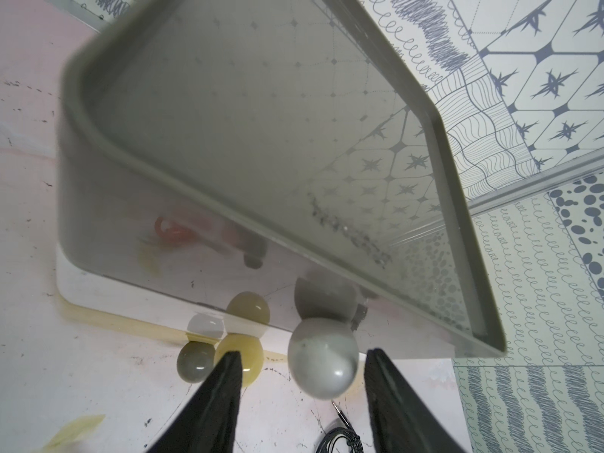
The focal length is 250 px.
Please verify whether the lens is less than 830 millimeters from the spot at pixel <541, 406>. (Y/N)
Y
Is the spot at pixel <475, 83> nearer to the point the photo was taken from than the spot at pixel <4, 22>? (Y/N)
N
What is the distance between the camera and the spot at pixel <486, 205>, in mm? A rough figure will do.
635 millimeters
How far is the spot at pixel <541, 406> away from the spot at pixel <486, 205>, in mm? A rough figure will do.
400 millimeters
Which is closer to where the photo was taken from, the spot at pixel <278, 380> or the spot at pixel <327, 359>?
the spot at pixel <327, 359>
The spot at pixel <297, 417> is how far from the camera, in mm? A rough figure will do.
280 millimeters
